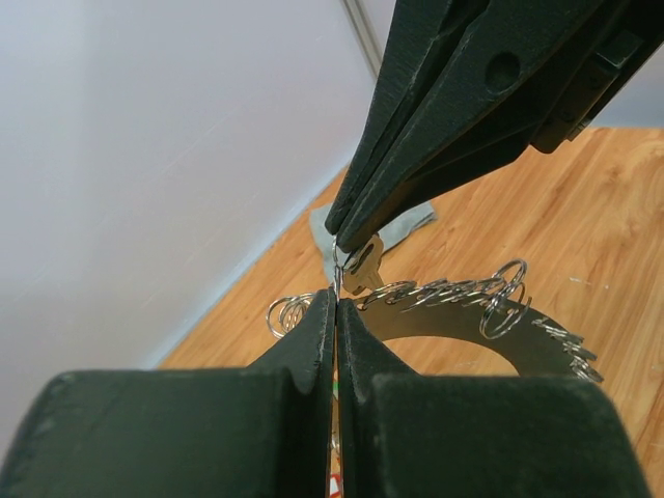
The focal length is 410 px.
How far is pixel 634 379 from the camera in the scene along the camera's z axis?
0.381 meters

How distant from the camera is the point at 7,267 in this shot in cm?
56.8

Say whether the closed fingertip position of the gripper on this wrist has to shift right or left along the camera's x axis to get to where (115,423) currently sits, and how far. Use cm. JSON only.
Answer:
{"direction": "left", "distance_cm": 1.7}

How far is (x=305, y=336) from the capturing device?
0.099 metres

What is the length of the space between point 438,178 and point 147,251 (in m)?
0.650

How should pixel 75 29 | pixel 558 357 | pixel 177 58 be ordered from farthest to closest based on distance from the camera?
pixel 177 58, pixel 75 29, pixel 558 357

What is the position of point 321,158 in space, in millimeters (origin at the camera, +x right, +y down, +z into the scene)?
(-38, -205, 879)

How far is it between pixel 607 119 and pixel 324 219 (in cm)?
50.0

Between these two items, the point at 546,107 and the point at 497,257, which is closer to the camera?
the point at 546,107

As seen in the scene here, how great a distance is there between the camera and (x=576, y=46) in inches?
3.87

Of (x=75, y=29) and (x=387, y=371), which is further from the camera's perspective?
(x=75, y=29)

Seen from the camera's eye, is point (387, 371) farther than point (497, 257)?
No

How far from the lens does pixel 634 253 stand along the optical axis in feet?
1.525

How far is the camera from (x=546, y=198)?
1.901ft

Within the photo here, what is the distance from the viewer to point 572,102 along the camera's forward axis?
12.2cm

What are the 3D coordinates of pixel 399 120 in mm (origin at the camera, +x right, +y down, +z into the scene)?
(18, -38, 118)

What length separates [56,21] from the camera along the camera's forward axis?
537 millimetres

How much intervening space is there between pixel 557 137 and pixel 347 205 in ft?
0.255

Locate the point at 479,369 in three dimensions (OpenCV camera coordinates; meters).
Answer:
(0.159, 0.132, 0.454)

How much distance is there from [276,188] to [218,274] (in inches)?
8.16

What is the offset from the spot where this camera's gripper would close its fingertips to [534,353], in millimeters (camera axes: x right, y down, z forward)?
(81, 22, 15)

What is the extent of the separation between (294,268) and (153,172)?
11.23 inches

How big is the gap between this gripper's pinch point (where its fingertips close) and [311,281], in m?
0.540

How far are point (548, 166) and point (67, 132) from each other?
71.5 cm

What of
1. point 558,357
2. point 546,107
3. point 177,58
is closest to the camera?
point 546,107

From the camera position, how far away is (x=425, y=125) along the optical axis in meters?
0.112

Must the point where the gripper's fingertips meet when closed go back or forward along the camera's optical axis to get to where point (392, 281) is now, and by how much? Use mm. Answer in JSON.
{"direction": "forward", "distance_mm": 454}
